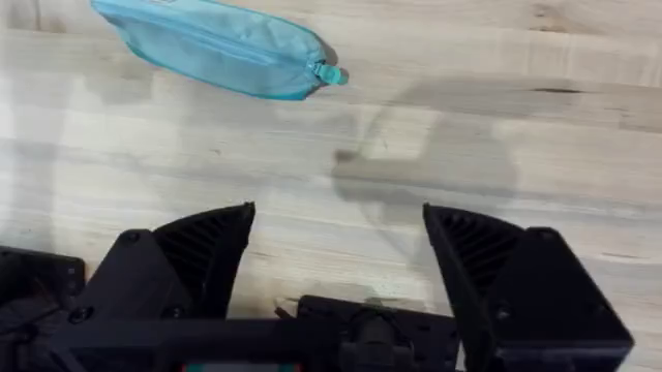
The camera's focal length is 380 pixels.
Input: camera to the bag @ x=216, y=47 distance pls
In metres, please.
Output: I'd estimate 0.348 m.
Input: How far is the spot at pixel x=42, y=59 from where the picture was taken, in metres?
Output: 0.465 m from the camera.
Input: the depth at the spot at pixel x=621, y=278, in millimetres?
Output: Estimated at 430 mm.
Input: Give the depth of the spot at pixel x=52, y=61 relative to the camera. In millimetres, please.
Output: The depth is 464 mm.
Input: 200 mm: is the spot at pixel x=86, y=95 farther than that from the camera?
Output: yes
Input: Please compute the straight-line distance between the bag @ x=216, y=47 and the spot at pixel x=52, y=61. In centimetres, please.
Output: Straight line: 26.7 cm.
